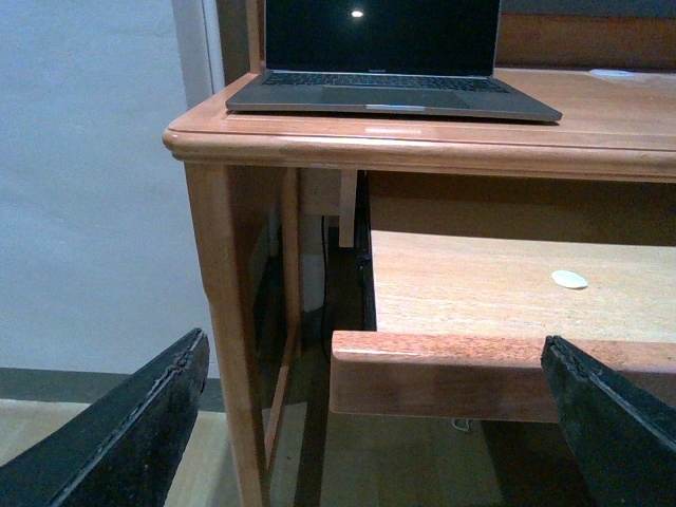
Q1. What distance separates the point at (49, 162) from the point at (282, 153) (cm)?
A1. about 52.9 centimeters

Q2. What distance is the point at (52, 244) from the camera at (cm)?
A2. about 73.2 centimeters

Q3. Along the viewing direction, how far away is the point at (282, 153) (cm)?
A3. about 32.7 centimeters

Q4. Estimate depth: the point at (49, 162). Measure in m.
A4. about 0.654 meters

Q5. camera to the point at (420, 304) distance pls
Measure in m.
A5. about 0.283 meters

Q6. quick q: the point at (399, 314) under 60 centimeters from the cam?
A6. yep

